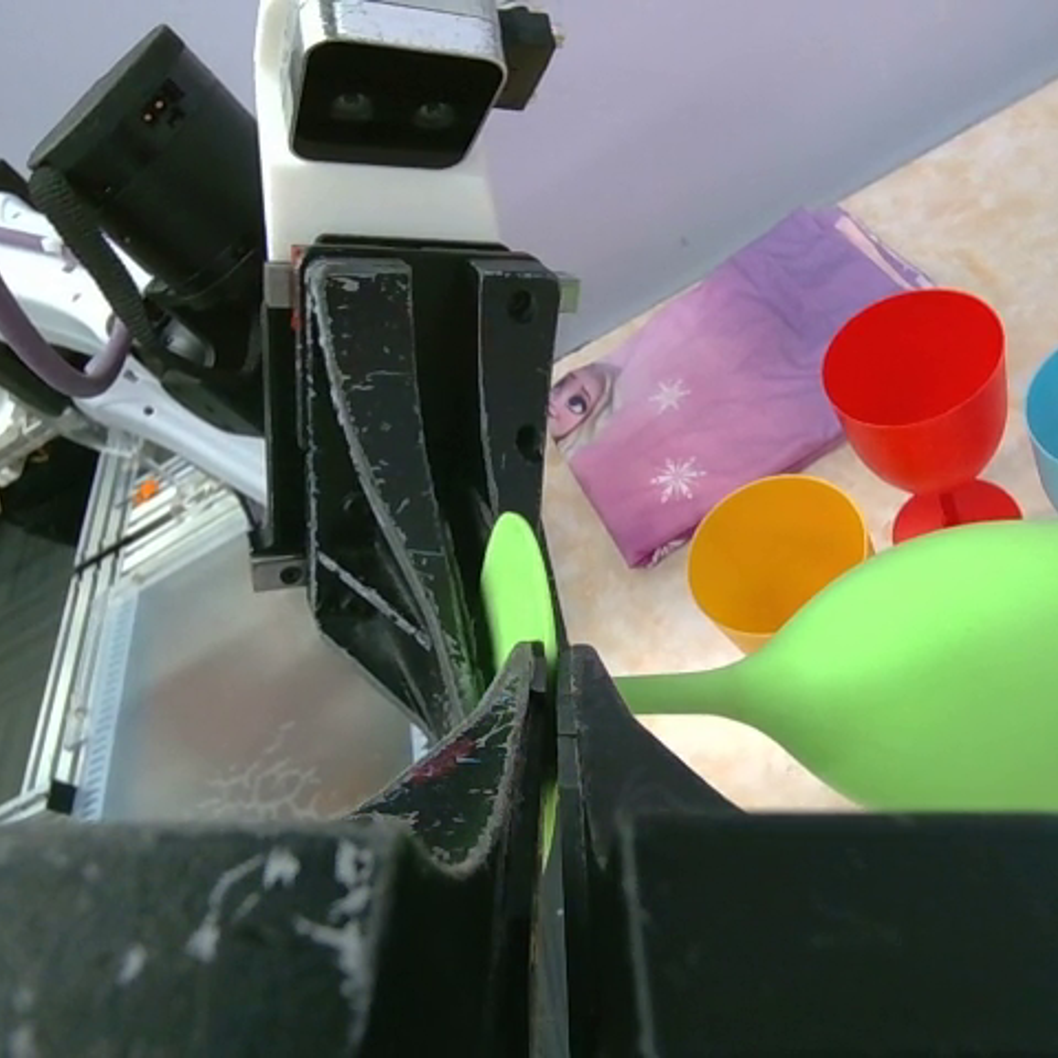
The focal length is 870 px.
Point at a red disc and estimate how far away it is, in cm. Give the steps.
Location: (986, 501)
Endpoints: (896, 520), (1010, 496)
Size in pixels = √((1010 − 896)² + (520 − 496)²) = 116 px
Actual size ≈ 6.7 cm
Depth = focal length × actual size ÷ size in pixels = 870 × 6.7 ÷ 116 = 50.2 cm
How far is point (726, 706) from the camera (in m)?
0.18
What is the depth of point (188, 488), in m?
1.00
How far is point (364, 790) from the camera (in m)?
0.64
